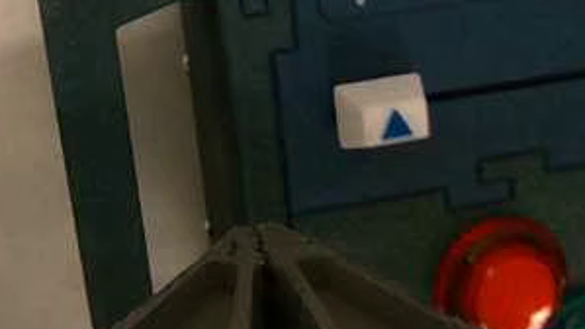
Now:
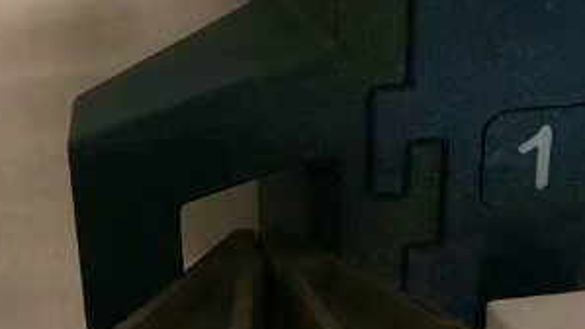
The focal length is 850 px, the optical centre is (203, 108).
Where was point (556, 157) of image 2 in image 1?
out of view
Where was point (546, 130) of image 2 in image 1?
out of view
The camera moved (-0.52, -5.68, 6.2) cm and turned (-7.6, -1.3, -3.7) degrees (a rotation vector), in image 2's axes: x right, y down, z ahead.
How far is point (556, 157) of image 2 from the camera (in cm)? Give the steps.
In image 1: out of view, so can't triangulate
Depth ~ 11.7 cm
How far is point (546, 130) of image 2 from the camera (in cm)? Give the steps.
In image 1: out of view, so can't triangulate
Depth ~ 11.6 cm
